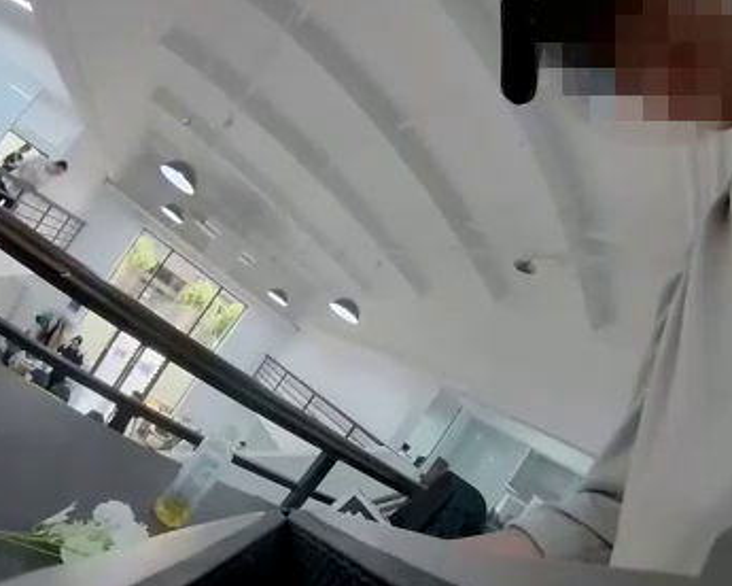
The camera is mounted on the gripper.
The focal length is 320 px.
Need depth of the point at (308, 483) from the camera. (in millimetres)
It's about 953 mm away.
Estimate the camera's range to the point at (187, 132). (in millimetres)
The camera is 4736 mm from the point at (187, 132).
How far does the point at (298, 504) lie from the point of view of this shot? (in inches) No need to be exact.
Somewhere near 36 in.
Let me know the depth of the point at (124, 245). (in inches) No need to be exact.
Maybe 230 in.
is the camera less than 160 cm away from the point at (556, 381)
Nope
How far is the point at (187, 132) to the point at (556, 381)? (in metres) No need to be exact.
Looks like 6.59 m.
